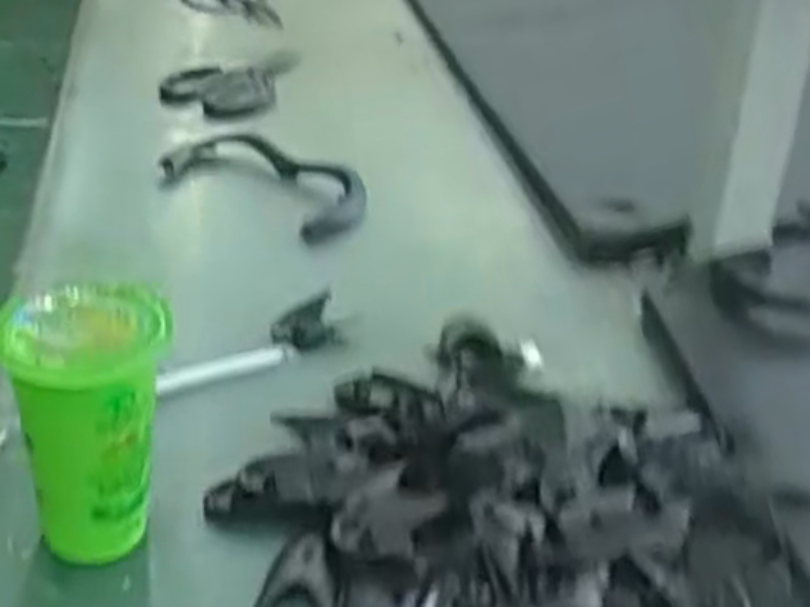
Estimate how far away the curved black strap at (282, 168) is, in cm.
100.4
